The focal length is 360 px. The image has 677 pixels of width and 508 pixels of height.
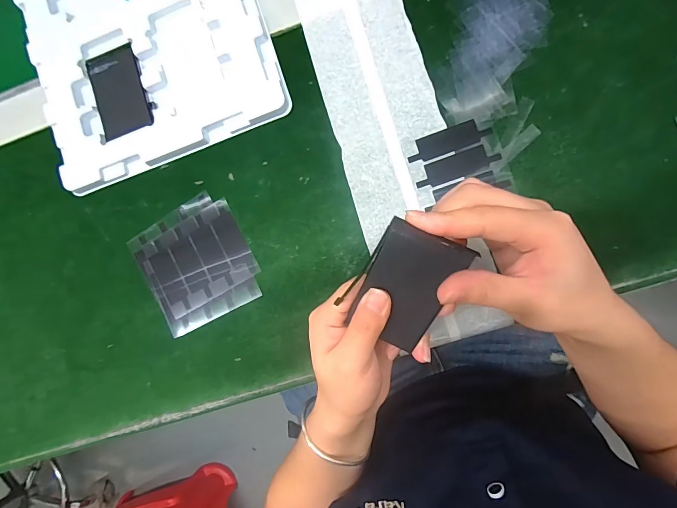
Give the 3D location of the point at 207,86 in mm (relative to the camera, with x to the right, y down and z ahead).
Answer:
(-117, -149, 336)

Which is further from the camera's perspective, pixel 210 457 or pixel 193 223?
pixel 210 457

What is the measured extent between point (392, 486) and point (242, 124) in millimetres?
315

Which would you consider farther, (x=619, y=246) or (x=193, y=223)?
(x=193, y=223)

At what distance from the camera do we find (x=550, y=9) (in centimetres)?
29.4

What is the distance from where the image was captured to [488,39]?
11.87 inches

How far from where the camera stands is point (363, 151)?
31.3cm

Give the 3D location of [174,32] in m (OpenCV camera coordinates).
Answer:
(-0.148, -0.199, 0.341)

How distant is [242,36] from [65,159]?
19.8cm

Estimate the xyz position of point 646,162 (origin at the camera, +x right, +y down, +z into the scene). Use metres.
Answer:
(0.236, -0.069, 0.274)

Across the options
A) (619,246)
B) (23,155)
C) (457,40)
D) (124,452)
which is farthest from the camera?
(124,452)

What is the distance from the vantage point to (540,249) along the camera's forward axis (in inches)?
7.40

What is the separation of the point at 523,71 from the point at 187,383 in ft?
1.27

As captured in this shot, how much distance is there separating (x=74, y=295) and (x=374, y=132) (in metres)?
0.31

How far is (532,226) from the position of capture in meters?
0.18

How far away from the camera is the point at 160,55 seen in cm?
34.3

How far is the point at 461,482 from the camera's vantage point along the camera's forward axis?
0.838 ft

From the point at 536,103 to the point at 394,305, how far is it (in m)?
0.21

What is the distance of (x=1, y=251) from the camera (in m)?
0.37

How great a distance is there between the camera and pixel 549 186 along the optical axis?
0.29 metres

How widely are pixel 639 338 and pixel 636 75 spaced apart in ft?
0.67

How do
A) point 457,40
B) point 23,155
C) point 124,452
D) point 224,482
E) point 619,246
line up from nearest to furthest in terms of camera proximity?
point 619,246
point 457,40
point 23,155
point 224,482
point 124,452
